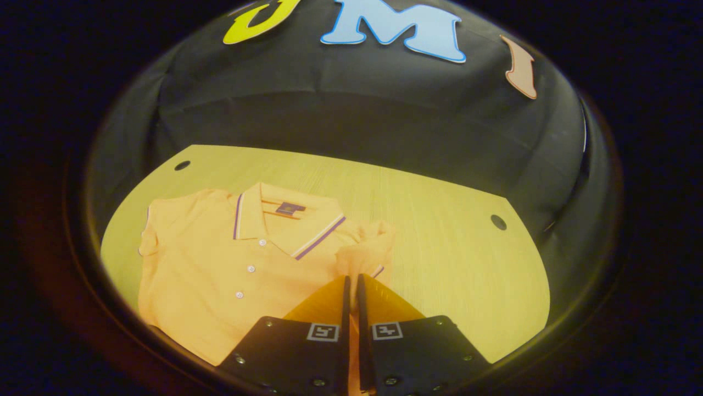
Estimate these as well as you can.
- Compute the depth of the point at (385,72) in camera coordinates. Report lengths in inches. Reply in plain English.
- The distance between the lens and the point at (385,72) is 11.1in.
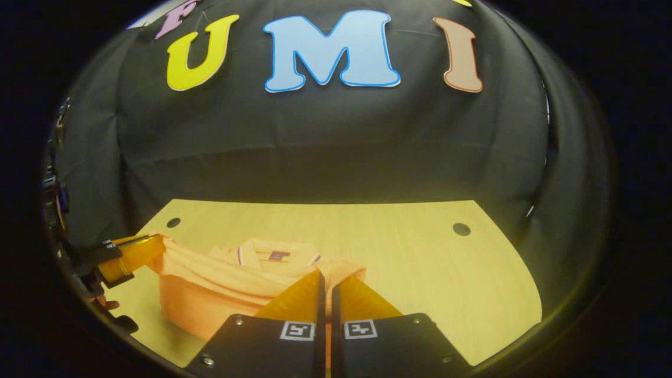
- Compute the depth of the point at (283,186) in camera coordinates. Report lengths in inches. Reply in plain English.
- The distance between the lens and the point at (283,186) is 21.5in.
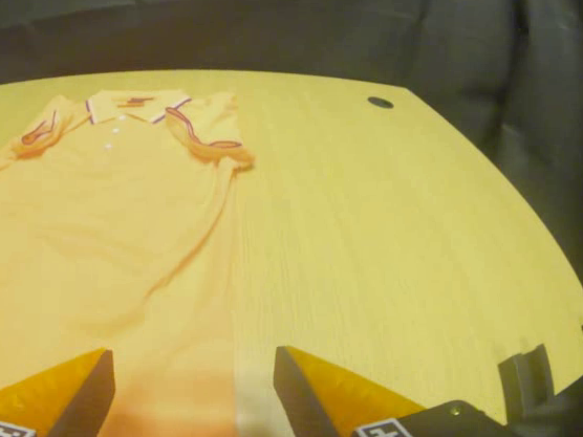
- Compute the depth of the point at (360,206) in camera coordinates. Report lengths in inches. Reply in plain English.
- The distance between the lens and the point at (360,206) is 14.2in.
